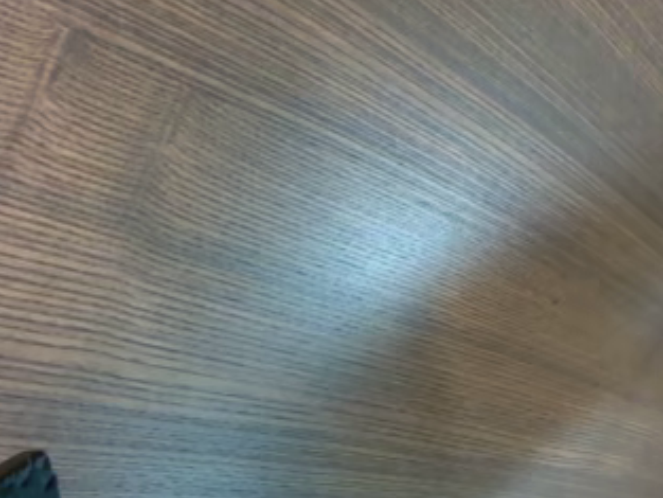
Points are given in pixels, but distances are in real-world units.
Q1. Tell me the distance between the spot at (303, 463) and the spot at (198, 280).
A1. My estimate is 9.5 cm.

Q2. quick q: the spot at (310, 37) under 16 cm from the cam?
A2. No.

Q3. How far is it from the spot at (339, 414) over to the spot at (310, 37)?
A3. Around 14.7 cm.

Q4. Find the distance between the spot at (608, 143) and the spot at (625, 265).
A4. That's roughly 7.8 cm.

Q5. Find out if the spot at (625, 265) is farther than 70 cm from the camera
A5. No.

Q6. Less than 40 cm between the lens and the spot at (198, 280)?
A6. Yes.

